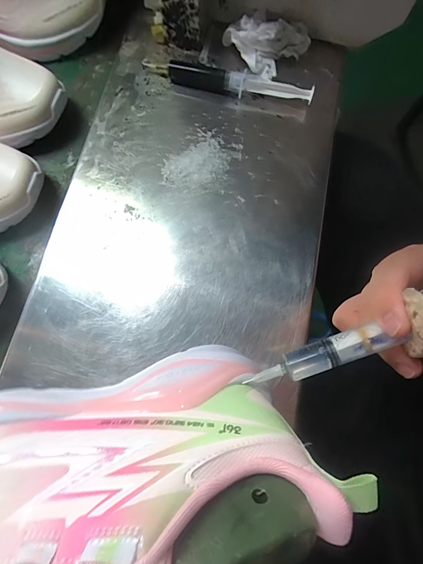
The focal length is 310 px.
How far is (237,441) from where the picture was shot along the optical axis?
0.495 ft

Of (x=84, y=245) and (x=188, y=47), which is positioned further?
(x=188, y=47)

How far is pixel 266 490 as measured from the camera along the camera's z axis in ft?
0.464

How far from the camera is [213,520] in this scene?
130mm

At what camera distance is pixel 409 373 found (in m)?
0.180

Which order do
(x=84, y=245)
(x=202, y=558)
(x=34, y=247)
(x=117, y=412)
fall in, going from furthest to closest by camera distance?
(x=34, y=247), (x=84, y=245), (x=117, y=412), (x=202, y=558)

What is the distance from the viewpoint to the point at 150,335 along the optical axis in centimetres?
25.6

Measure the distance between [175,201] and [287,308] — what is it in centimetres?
13.9

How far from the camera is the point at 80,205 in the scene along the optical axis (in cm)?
28.2

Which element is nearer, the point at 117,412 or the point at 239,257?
the point at 117,412

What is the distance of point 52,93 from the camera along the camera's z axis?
0.302 meters

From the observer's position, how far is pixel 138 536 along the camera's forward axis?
0.377ft

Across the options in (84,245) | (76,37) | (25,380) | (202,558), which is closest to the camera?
(202,558)

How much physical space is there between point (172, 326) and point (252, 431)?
12.1 cm

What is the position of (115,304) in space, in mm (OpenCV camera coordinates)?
(-80, 19, 262)

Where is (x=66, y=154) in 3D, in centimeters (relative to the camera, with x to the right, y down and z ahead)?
(-15.2, -13.4, 32.8)

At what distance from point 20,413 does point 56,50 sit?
1.247ft

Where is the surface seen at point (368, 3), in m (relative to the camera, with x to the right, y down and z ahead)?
(0.152, -0.270, 0.302)

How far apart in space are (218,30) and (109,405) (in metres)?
0.379

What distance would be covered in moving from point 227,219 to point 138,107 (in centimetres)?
14.7

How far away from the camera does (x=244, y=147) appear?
0.986 ft

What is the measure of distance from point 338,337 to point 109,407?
0.131 meters
